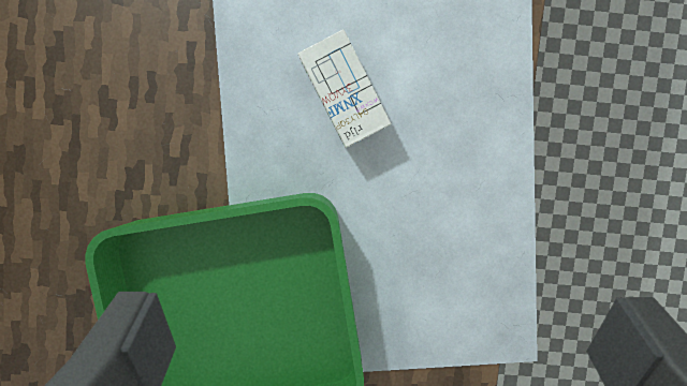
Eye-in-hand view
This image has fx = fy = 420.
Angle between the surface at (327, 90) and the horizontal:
0 deg
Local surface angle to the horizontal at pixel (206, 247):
0 deg
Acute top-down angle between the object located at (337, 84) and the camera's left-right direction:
63 deg
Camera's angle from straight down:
5 deg
